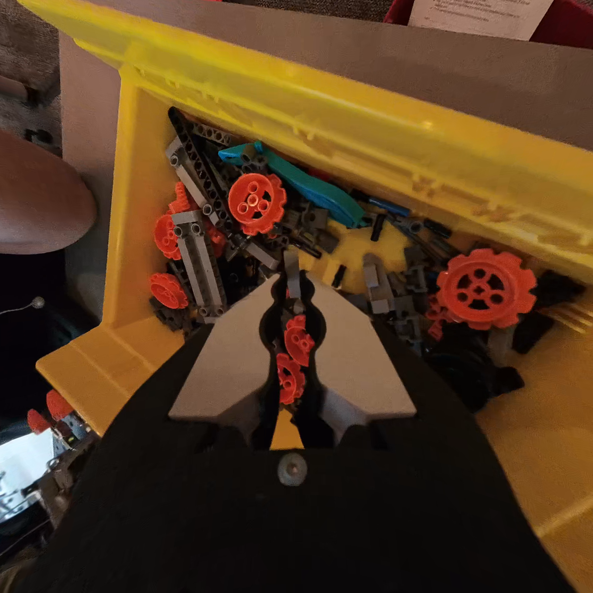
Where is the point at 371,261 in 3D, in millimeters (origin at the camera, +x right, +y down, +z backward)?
(48, -22, -159)

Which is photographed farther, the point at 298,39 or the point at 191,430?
the point at 298,39

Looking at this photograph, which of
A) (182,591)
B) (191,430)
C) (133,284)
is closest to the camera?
(182,591)

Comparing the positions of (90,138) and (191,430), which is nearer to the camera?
(191,430)

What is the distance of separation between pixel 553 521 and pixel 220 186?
0.22m

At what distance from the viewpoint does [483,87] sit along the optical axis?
12.2cm

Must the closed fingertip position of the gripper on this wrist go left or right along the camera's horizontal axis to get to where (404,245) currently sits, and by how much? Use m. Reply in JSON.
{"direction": "right", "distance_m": 0.068}

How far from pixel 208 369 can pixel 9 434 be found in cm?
46.7

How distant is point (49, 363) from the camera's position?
18.8cm

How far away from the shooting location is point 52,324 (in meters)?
0.34

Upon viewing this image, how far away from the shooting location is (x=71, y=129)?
10.39 inches

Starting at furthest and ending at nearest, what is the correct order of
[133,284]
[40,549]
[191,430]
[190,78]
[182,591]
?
[40,549] → [133,284] → [190,78] → [191,430] → [182,591]

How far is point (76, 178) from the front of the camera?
9.96 inches

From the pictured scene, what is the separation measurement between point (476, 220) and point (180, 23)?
24.6cm

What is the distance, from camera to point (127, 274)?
0.693 feet

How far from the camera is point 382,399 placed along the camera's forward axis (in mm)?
68

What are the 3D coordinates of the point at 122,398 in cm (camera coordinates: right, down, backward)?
(-12.8, 7.5, -18.3)

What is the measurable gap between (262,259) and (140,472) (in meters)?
0.14

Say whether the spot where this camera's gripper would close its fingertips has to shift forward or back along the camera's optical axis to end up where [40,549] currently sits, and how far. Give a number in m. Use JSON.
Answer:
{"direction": "forward", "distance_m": 0.784}

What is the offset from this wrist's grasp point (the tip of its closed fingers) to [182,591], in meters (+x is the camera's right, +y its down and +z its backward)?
(-0.015, 0.057, 0.116)

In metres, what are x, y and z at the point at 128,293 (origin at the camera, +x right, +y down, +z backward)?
(-0.150, -0.003, -0.222)

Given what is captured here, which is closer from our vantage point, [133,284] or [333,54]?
[333,54]

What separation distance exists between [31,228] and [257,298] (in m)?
0.26

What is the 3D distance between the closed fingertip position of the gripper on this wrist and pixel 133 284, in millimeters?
159

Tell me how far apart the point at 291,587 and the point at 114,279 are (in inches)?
9.22

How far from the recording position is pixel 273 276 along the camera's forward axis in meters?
0.13

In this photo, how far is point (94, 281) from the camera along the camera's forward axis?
31.1cm
